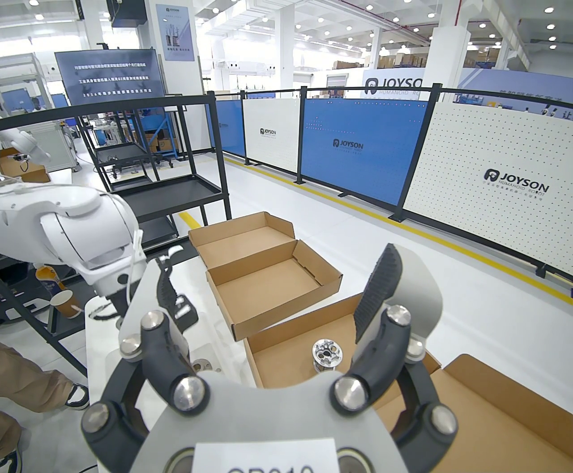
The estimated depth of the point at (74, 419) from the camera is 0.69 meters.
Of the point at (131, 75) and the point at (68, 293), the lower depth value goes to the point at (68, 293).
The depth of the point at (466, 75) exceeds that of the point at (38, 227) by 2.97 meters.
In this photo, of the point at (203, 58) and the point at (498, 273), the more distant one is the point at (203, 58).
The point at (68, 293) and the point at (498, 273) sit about 2.01 meters from each other.
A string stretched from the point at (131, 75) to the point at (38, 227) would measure 4.44 meters.
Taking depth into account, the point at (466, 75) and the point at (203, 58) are 4.88 meters apart.
